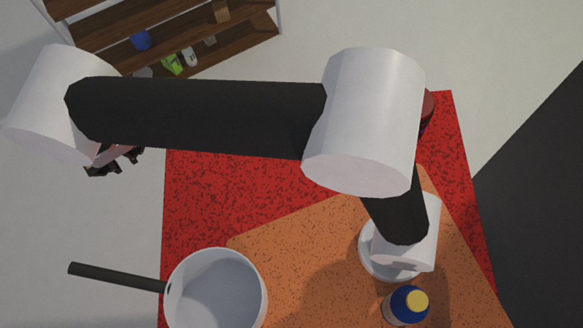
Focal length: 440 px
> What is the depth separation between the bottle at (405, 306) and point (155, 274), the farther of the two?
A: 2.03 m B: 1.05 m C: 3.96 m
B
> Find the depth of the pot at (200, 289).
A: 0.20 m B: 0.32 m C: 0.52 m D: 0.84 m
D
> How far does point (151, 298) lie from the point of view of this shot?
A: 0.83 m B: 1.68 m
B
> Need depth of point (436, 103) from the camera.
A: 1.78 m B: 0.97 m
B
